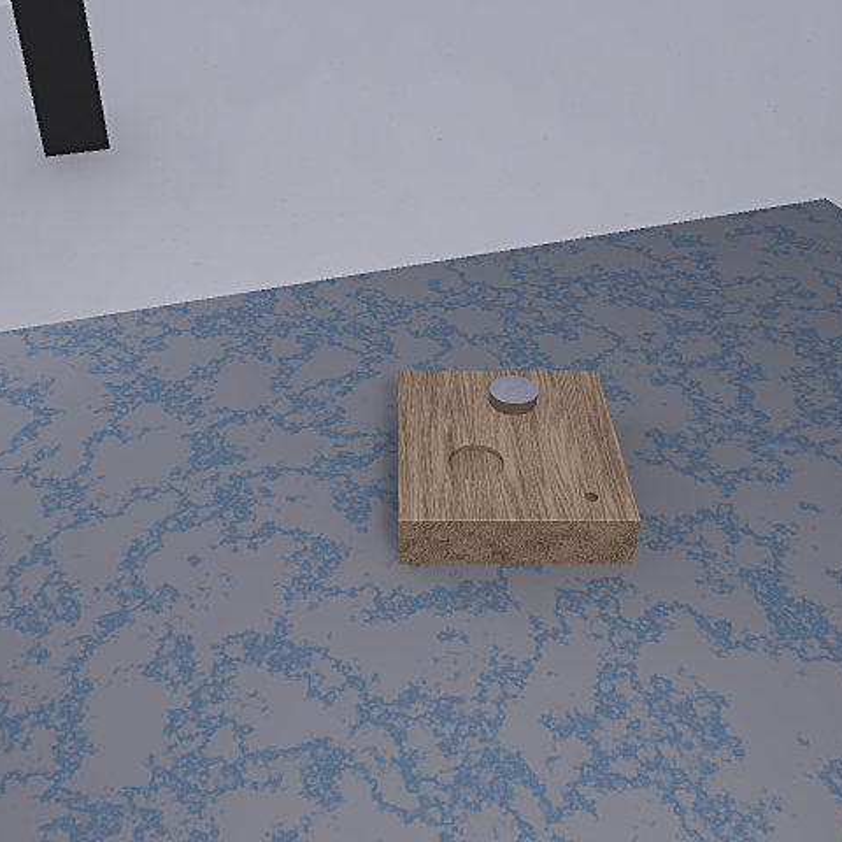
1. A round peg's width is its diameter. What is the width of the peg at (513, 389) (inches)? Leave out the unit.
1.7
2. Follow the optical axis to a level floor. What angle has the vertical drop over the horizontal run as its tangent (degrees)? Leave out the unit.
37
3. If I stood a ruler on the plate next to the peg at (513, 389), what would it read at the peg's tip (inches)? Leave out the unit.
0.5
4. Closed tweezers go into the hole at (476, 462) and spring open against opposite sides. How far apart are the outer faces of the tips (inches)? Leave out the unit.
1.8
